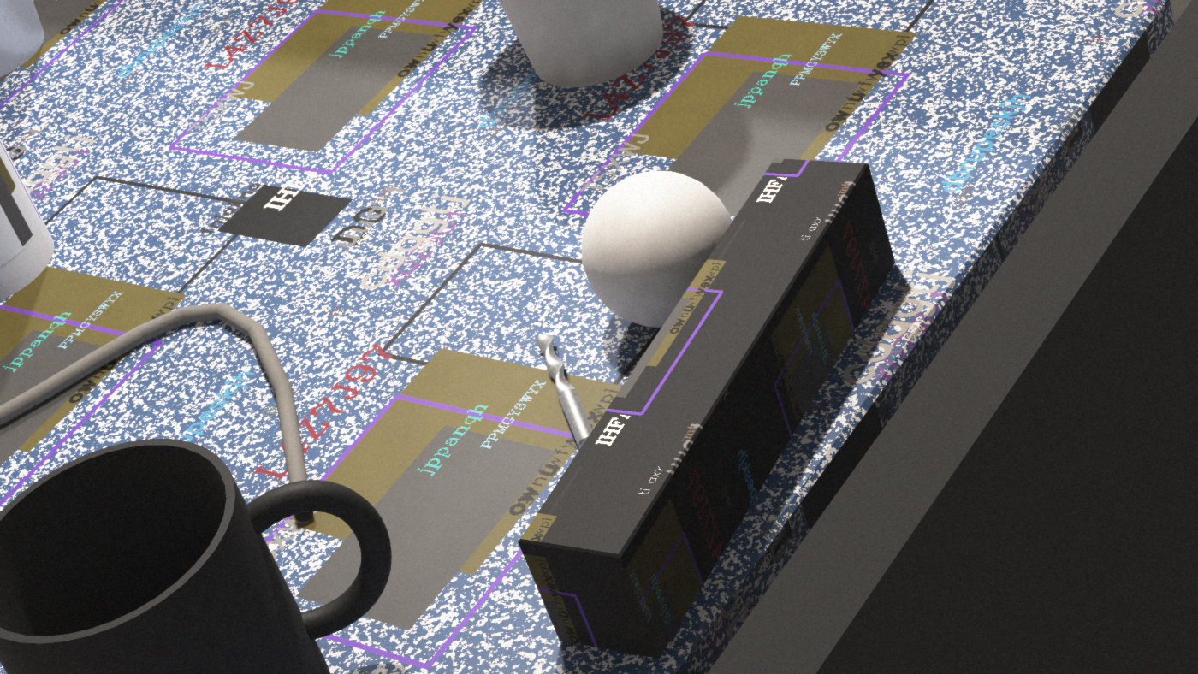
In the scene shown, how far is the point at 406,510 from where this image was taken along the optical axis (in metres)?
0.88

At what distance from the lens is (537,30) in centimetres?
104.8

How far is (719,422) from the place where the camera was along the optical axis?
0.80m

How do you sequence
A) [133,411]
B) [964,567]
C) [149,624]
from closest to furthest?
[964,567], [149,624], [133,411]

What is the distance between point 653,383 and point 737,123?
220mm

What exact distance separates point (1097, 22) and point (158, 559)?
1.406ft

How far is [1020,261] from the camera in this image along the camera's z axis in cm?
53.1

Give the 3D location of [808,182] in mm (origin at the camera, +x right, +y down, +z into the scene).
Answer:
(74, -55, 880)

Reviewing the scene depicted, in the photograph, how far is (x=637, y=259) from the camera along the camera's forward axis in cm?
87.9

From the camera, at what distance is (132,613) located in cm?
73.7

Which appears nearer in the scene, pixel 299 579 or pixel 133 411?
pixel 299 579

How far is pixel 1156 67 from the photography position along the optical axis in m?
0.57

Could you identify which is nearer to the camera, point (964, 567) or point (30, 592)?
point (964, 567)

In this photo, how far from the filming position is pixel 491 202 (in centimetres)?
101.6

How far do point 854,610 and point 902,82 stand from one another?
559mm

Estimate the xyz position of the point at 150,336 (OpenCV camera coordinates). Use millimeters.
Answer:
(-181, 0, 1006)

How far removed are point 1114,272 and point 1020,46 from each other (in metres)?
0.48
